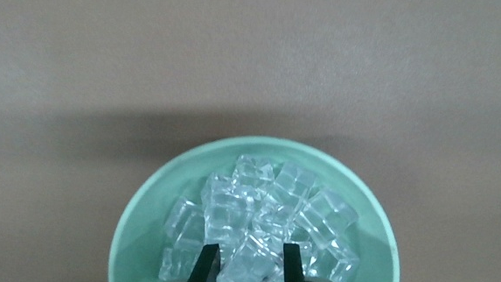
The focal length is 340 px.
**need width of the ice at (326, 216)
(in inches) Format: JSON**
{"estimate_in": 1.0}

